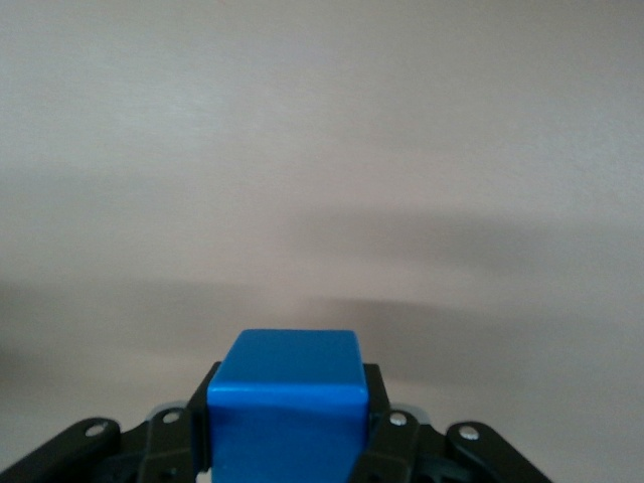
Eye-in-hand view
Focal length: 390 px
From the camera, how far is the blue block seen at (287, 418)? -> 12.0 cm
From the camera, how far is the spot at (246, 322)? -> 27.0 cm
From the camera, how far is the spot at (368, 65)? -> 23.4 cm
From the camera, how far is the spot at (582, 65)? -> 22.9 cm
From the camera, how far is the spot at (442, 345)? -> 26.7 cm
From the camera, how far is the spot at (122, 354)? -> 27.9 cm
